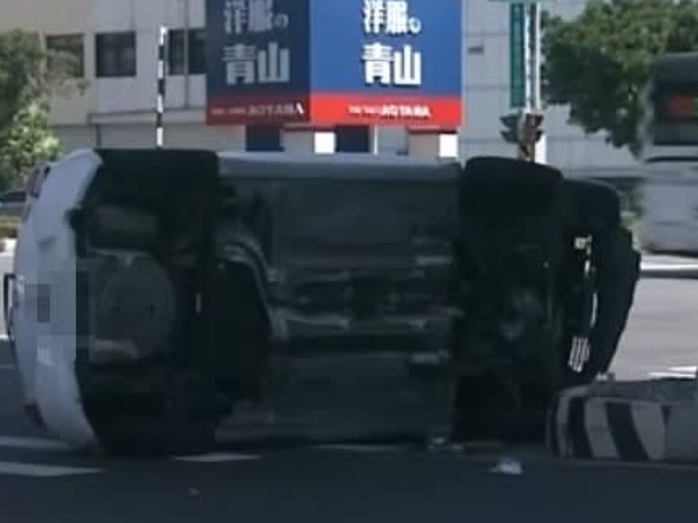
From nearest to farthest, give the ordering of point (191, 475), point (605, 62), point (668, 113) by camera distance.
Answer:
point (191, 475)
point (668, 113)
point (605, 62)

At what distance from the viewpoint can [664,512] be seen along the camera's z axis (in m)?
13.0

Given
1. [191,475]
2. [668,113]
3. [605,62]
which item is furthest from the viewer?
[605,62]

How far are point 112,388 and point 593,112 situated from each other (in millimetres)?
54621

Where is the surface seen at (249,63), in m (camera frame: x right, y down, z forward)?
(-1.71, -3.40, 44.18)

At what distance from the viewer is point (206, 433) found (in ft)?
51.2

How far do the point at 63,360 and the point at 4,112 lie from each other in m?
55.4

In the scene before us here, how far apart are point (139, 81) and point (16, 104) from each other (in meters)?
6.24

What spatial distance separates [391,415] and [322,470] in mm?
1505

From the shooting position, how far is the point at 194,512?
1295 cm

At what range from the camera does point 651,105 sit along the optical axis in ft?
130

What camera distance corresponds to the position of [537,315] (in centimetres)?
1662

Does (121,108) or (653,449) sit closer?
(653,449)

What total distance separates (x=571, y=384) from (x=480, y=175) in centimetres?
170

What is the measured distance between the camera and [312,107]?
1713 inches

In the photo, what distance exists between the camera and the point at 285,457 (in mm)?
15649

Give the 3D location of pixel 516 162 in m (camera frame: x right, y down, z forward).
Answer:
(1.06, -0.63, 16.39)

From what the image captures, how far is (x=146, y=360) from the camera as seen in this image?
51.0ft

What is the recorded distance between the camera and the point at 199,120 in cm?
7298

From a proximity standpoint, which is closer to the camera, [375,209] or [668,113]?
[375,209]

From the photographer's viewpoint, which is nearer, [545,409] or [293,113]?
[545,409]

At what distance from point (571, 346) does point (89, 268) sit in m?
3.64

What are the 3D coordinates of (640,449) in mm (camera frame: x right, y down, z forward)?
(1724, 1113, 15191)
